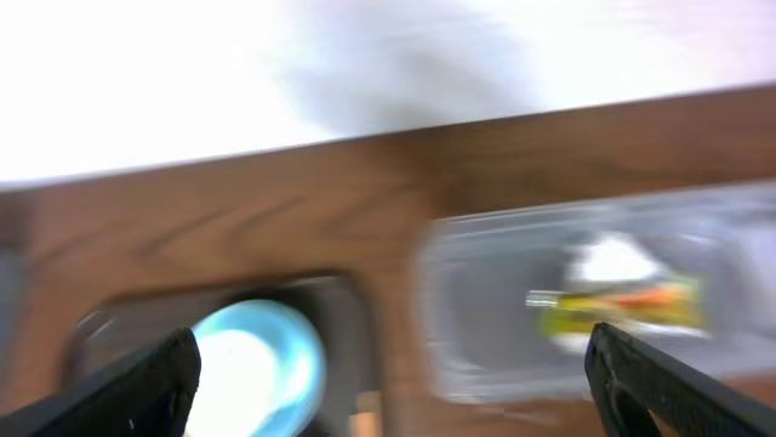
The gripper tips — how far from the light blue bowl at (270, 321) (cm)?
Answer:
26.8 centimeters
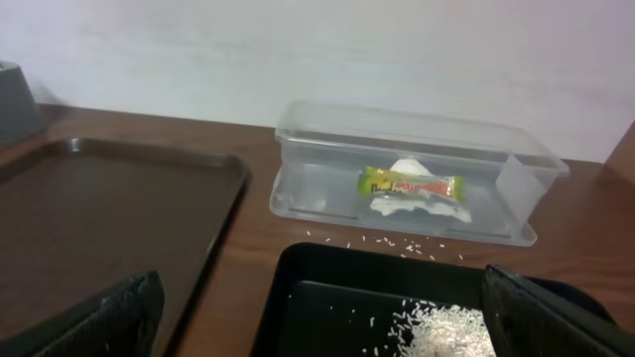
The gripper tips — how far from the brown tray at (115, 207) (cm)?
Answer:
36.2 centimeters
